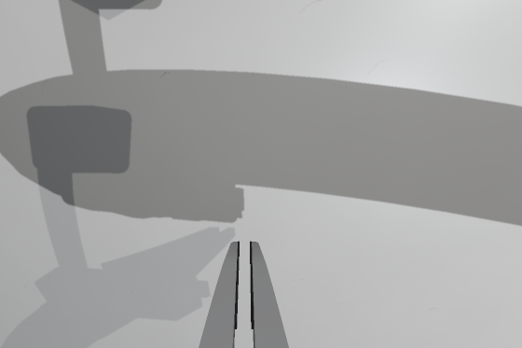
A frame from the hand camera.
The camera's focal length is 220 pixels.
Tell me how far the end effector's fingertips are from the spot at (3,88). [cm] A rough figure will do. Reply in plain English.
Estimated at 15 centimeters.
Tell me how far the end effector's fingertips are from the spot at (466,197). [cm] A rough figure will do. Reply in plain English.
Estimated at 12 centimeters.
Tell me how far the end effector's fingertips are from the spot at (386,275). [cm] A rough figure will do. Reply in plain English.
Estimated at 10 centimeters.
